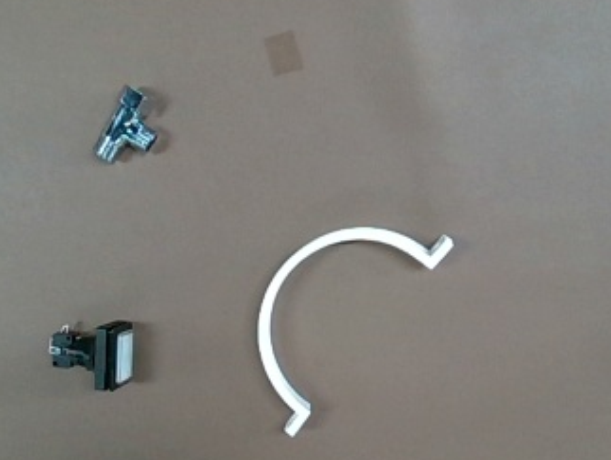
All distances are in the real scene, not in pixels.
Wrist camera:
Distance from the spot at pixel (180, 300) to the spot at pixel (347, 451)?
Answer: 18.4 cm
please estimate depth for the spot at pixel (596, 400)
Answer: 58.0 cm
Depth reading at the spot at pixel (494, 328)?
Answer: 58.0 cm
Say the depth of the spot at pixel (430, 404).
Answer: 58.6 cm
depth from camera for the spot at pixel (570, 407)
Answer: 58.1 cm
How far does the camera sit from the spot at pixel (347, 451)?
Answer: 59.1 cm
